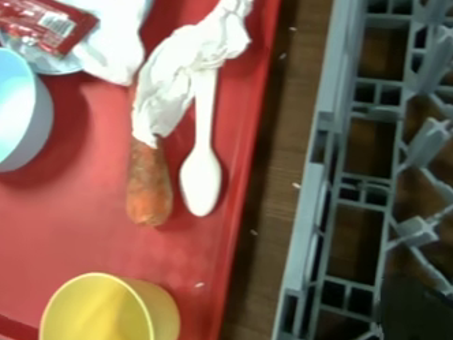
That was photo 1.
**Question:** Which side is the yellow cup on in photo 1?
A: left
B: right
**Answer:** A

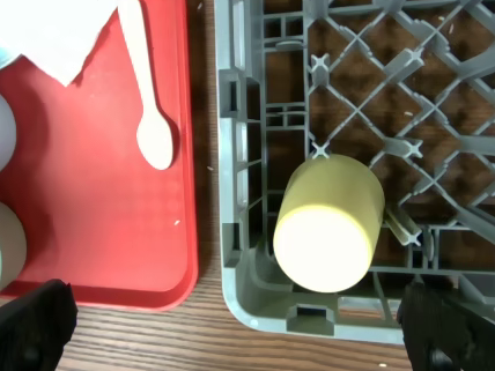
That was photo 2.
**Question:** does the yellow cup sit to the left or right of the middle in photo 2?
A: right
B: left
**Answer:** A

